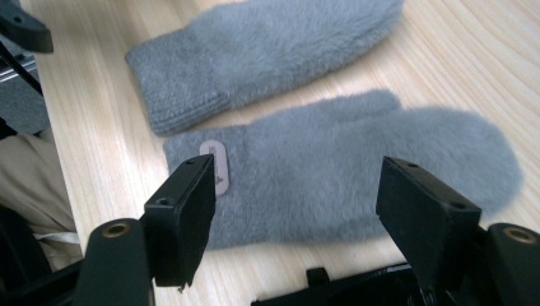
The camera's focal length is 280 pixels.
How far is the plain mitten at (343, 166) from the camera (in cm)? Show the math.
Actual size ~ 9.4 cm
Edge pixels: (330, 101), (358, 238)
Size in pixels = sqrt((358 - 330)**2 + (238 - 101)**2) = 140 px
Depth = focal length * actual size / size in pixels = 280 * 9.4 / 140 = 18.8 cm
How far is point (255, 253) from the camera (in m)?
0.19
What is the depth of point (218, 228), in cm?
16.2
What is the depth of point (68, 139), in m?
0.23
